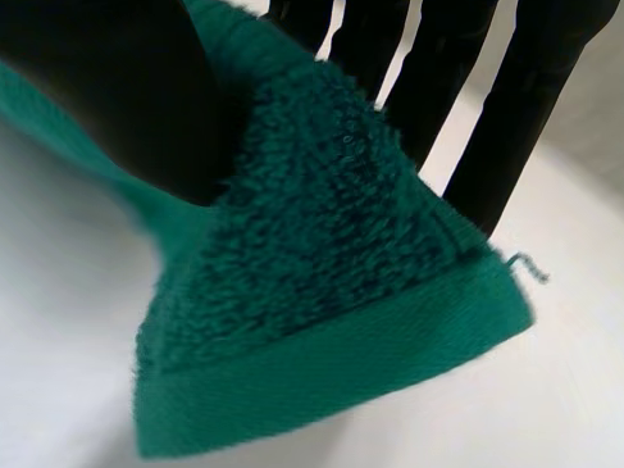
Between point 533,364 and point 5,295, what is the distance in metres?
0.337

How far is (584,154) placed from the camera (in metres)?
0.620

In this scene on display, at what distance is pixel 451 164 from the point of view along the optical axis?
1.708 feet

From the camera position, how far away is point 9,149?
0.942ft

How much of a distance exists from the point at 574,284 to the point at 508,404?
0.193 m

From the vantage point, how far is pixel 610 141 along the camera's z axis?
1.964 ft

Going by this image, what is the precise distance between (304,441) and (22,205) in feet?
0.632

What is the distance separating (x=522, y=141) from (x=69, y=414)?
20.4 cm

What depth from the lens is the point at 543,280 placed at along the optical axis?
1.388ft

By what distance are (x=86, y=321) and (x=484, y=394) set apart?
24.2 centimetres

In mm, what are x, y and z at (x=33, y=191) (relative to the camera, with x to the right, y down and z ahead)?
(-153, -23, 276)

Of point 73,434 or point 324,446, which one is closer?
point 73,434

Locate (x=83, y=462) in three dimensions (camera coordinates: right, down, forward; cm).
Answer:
(-9.3, 9.3, 20.3)

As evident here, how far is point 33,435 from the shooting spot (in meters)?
0.202

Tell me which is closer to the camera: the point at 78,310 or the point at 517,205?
the point at 78,310

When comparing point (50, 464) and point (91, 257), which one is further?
point (91, 257)

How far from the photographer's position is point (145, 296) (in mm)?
265

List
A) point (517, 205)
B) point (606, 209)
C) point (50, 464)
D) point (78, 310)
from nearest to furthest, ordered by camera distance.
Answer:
point (50, 464), point (78, 310), point (517, 205), point (606, 209)

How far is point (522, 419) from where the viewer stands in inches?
12.80

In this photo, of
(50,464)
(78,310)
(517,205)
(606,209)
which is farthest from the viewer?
(606,209)

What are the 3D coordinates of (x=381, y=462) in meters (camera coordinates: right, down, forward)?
(0.036, 0.119, 0.262)

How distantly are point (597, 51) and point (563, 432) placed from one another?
0.434m

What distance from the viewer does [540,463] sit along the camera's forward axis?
308mm
